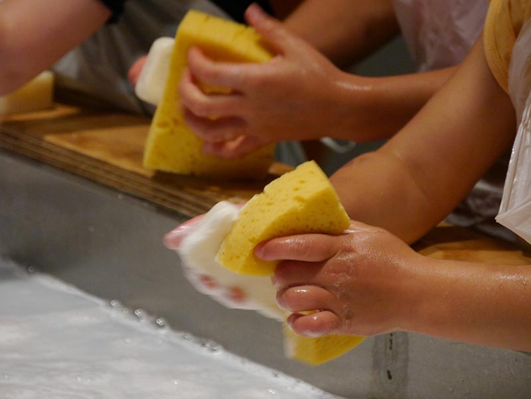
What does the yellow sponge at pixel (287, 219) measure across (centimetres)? about 7.7 centimetres
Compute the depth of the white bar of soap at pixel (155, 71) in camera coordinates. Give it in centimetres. about 99.4 centimetres
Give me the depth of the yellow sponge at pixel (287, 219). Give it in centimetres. about 71.4 centimetres
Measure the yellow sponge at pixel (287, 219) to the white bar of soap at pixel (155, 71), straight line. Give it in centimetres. about 31.8 centimetres
